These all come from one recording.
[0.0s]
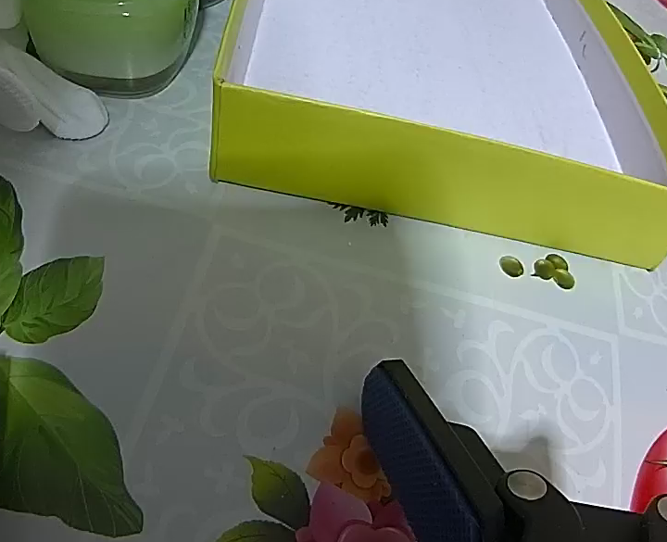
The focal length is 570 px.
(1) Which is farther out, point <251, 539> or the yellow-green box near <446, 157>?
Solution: The yellow-green box near <446, 157>.
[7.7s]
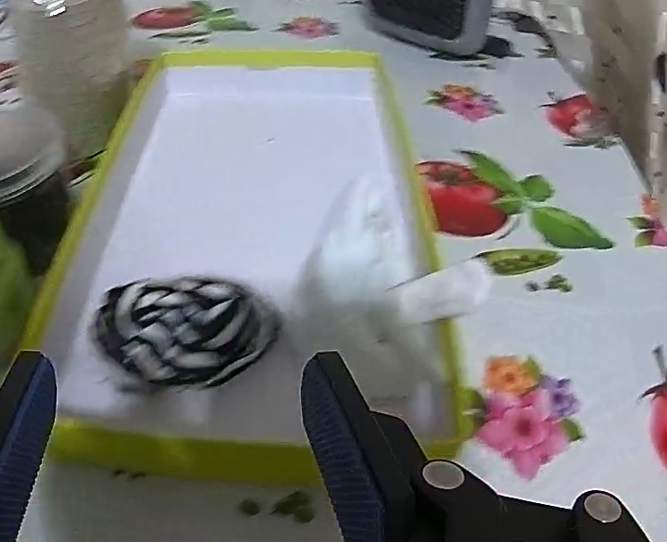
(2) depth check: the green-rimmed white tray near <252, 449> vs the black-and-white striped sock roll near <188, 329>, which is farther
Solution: The black-and-white striped sock roll.
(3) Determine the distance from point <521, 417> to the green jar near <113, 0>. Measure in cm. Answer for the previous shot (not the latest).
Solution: 15.5 cm.
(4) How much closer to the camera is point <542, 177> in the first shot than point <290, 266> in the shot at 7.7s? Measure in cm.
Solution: 12.2 cm.
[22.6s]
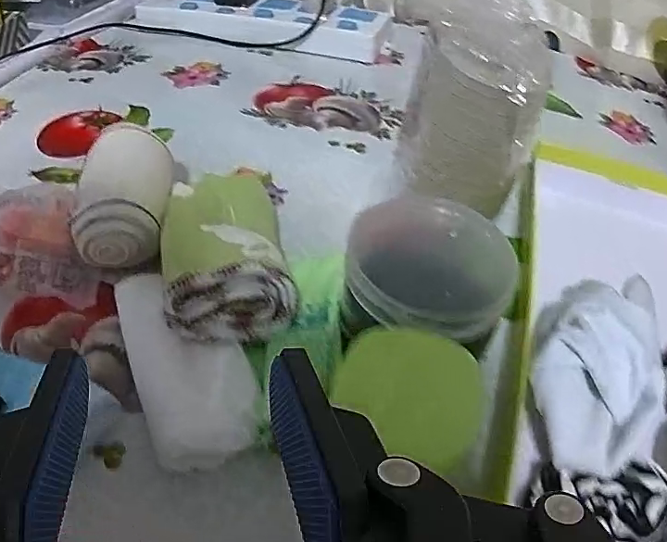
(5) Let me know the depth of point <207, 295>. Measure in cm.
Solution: 22.0 cm.
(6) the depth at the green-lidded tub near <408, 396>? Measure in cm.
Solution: 17.1 cm.
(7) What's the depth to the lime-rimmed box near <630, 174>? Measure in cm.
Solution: 33.5 cm.
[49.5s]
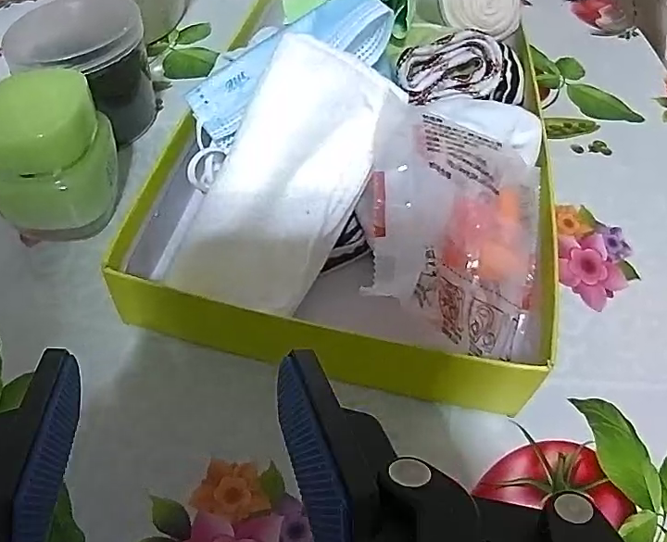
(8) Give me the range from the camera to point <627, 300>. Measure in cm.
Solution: 22.6 cm.
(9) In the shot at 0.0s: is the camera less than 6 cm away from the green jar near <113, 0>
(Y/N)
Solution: N.
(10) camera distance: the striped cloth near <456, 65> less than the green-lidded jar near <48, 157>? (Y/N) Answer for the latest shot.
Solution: N.
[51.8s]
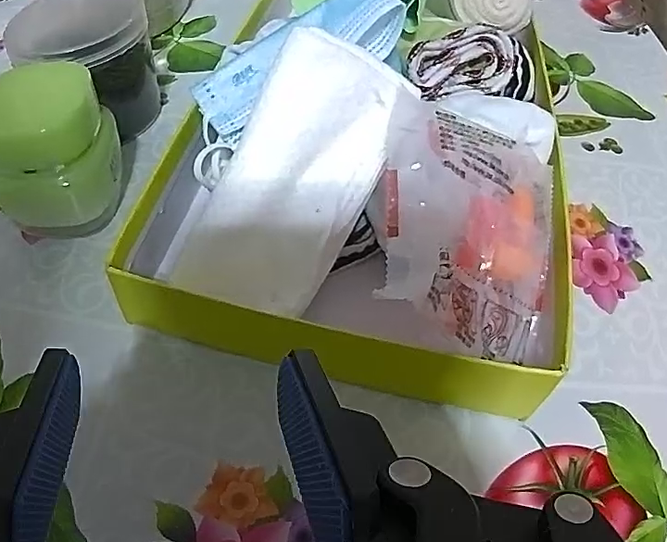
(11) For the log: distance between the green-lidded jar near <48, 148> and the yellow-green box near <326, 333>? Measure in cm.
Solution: 11.7 cm.
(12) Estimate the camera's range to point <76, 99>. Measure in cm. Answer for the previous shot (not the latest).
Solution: 19.3 cm.
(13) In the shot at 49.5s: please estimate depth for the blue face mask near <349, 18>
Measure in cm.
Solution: 19.4 cm.
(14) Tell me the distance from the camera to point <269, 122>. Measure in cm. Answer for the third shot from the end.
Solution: 39.9 cm.
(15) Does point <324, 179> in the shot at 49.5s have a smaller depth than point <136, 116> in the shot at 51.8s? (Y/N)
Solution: Y.
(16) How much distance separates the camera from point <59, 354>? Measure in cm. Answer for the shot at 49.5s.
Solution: 10.6 cm.
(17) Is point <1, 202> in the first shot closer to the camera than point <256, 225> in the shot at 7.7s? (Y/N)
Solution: Y.
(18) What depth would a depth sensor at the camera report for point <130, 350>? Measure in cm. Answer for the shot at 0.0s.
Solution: 12.3 cm.
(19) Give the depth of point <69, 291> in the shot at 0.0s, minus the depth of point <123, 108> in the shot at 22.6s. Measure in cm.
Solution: -27.6 cm.
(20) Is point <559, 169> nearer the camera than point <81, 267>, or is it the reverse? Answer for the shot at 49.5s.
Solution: Point <81, 267>.
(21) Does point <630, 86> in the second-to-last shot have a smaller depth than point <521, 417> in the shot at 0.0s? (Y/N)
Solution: N.
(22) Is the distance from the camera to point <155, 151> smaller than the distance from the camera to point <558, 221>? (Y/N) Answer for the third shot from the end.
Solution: Y.
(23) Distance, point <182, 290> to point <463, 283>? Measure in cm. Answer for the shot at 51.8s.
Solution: 8.5 cm.
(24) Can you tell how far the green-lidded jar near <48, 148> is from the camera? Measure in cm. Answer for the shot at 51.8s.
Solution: 18.1 cm.
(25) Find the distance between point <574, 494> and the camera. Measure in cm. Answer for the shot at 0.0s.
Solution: 12.6 cm.
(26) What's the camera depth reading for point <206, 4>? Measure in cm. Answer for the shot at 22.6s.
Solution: 52.3 cm.
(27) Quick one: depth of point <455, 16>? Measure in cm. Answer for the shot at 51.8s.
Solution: 26.0 cm.
